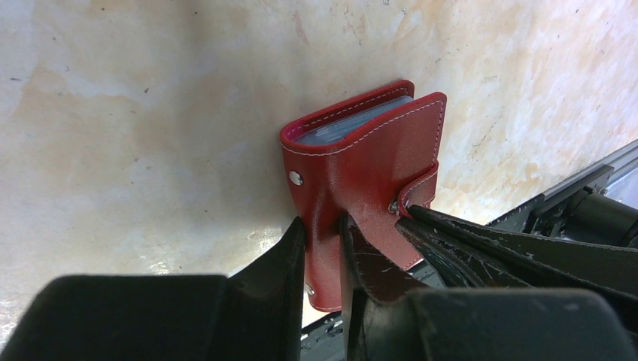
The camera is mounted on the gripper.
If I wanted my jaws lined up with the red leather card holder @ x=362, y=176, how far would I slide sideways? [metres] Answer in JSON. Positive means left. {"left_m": -0.015}
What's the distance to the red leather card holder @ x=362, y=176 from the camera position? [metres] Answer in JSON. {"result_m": 0.133}
